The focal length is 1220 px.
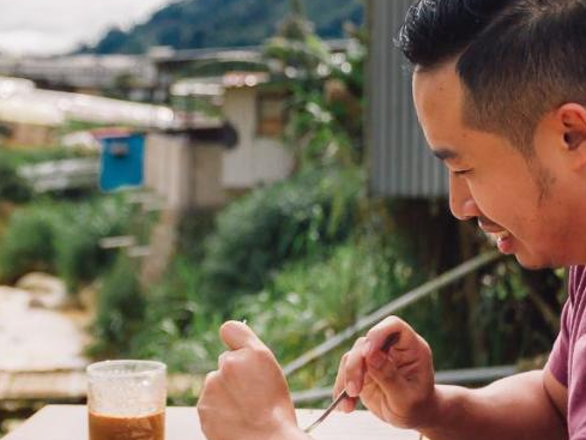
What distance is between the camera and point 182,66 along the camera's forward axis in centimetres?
1875

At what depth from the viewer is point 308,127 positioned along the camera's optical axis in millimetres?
10865

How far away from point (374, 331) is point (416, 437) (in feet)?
1.29

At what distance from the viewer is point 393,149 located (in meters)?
8.56

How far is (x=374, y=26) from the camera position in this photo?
861cm

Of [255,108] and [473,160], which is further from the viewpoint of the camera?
[255,108]

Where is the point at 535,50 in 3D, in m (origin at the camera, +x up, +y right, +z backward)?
(0.22, 0.31, -1.64)

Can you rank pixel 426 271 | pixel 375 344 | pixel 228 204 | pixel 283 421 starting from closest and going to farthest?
pixel 283 421 < pixel 375 344 < pixel 426 271 < pixel 228 204

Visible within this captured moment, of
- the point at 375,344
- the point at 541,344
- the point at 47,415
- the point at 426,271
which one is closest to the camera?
the point at 375,344

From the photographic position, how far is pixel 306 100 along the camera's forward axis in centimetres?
1009

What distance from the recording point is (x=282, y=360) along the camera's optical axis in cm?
779

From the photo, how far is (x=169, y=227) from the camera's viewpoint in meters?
14.0

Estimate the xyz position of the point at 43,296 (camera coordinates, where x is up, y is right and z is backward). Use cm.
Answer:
(-97, -314, -1519)

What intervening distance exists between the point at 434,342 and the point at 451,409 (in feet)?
17.2

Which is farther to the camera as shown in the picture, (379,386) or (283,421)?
(379,386)

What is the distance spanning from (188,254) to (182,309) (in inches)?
73.0

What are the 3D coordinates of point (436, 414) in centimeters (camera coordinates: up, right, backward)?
(-33, 24, -213)

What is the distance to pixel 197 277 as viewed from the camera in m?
11.6

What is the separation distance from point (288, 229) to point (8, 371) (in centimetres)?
597

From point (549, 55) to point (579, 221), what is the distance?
0.22 m

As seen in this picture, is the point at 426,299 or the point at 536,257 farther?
the point at 426,299

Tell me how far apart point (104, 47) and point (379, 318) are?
54.1m

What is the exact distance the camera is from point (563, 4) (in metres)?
1.66
